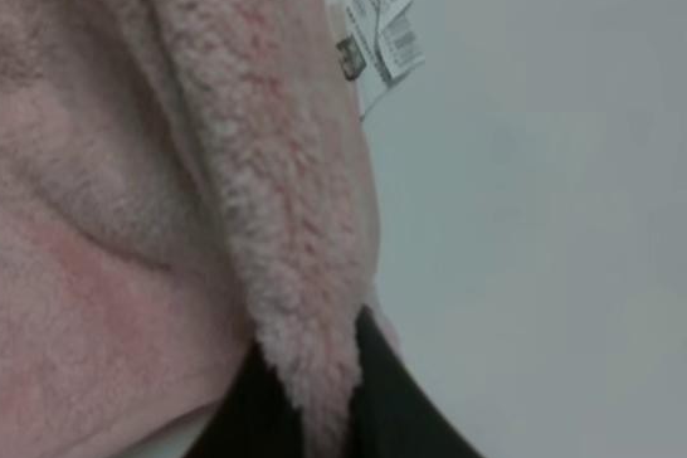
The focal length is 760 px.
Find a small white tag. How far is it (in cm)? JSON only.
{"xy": [378, 40], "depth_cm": 19.7}
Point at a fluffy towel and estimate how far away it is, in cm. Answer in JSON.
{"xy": [30, 232], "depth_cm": 17.7}
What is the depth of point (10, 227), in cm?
17.7
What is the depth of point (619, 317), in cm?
23.2
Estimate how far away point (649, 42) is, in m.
0.22
